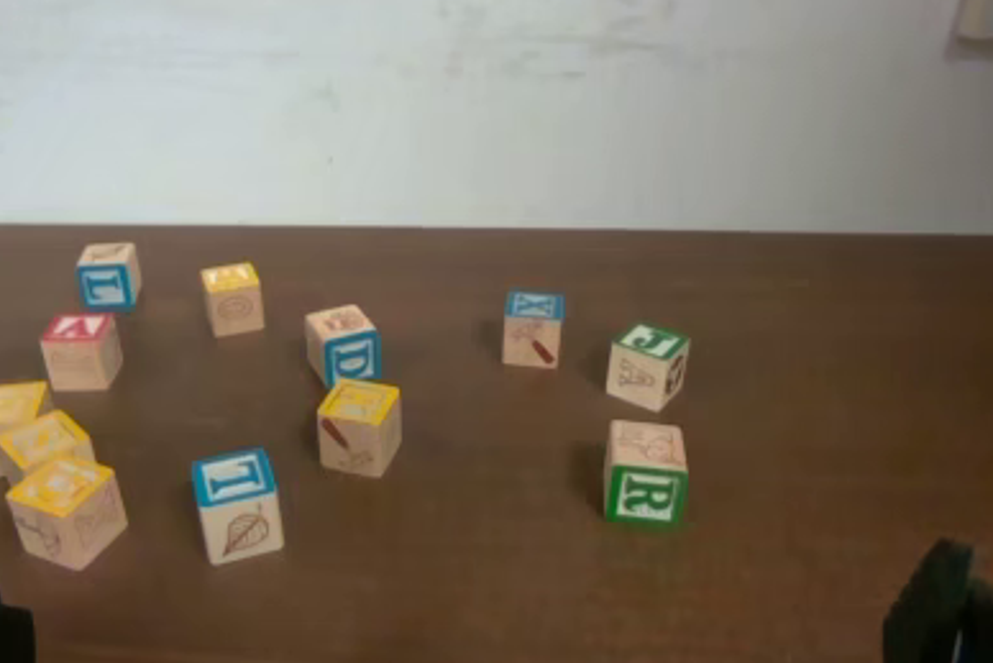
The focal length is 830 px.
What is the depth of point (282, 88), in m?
0.58
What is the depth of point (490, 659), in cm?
29.0
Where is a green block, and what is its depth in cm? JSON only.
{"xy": [646, 495], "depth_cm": 34.0}
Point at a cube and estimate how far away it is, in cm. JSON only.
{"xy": [357, 415], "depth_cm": 36.5}
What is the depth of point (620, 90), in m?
0.58
